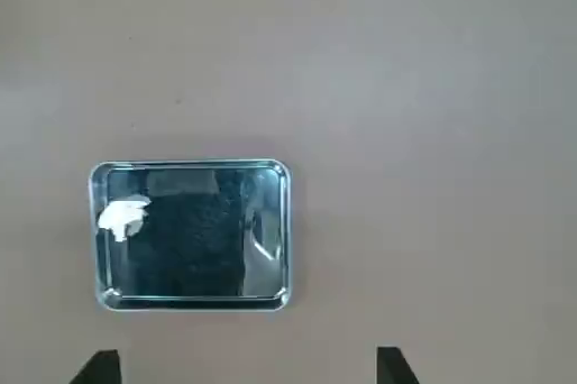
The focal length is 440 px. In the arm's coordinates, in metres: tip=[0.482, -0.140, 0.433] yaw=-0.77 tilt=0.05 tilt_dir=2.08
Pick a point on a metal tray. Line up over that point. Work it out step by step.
Metal tray: at (191, 235)
Going straight down, the gripper lands at: (286, 206)
Offset right in the image ≈ -0.128 m
Offset up in the image ≈ -0.039 m
Image right, in the arm's axes = (cos(yaw), sin(yaw)) = (cos(-0.77), sin(-0.77)) = (0.718, -0.696)
Image up, in the arm's axes = (-sin(yaw), cos(yaw)) = (0.696, 0.718)
Move = offset right × image right + offset up × image up = -0.128 × (0.718, -0.696) + (-0.039) × (0.696, 0.718) = (-0.119, 0.061) m
New position = tip + move = (0.482, -0.140) + (-0.119, 0.061) = (0.363, -0.079) m
Length of the move = √((-0.119)² + 0.061²) = 0.134 m
Lined up to begin with (within 0.02 m)? 0.134 ≥ 0.02, so no
